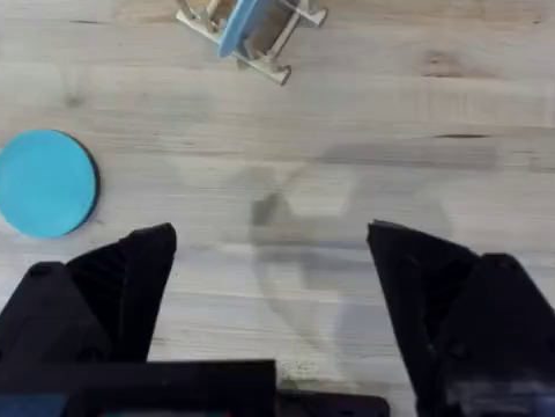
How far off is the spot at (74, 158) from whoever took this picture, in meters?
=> 0.441 m
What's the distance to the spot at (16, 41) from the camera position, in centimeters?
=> 44.3 cm
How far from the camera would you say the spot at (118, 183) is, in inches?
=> 17.7 in
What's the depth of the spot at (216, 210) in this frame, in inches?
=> 17.5 in
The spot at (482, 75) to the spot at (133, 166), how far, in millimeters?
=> 369 mm
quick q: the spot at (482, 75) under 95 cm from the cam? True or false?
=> True
